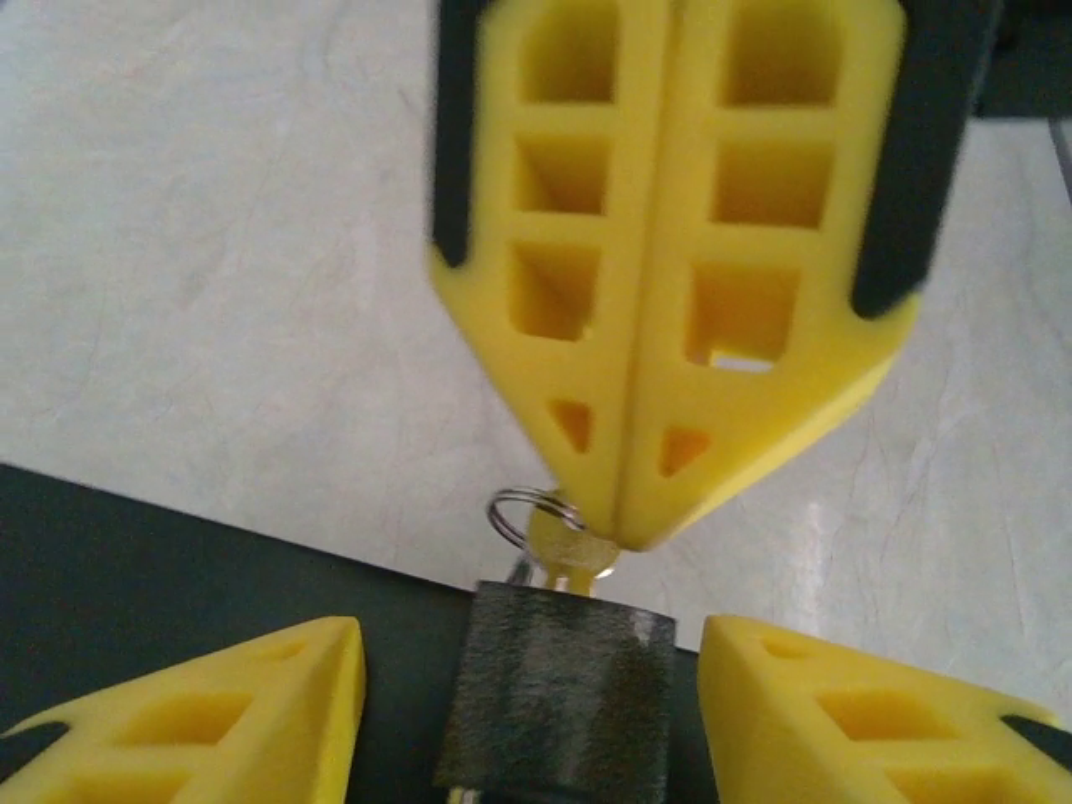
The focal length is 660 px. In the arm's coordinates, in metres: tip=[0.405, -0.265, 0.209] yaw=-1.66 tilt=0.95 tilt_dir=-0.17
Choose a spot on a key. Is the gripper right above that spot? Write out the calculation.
Key: at (561, 550)
Going straight down, the gripper lands at: (532, 653)
Error right in the image: about 0.004 m
Error up in the image: about 0.013 m
Image right, in the arm's axes = (cos(yaw), sin(yaw)) = (cos(-1.66), sin(-1.66)) = (-0.089, -0.996)
Image up, in the arm's axes = (-sin(yaw), cos(yaw)) = (0.996, -0.089)
Move = error right * image right + error up * image up = 0.004 * (-0.089, -0.996) + 0.013 * (0.996, -0.089) = (0.013, -0.005) m
Goal = tip + move = (0.405, -0.265) + (0.013, -0.005) = (0.418, -0.270) m
Distance to move = sqrt(0.013^2 + (-0.005)^2) = 0.014 m
Lined up (within 0.02 m)? 0.014 < 0.02, so yes
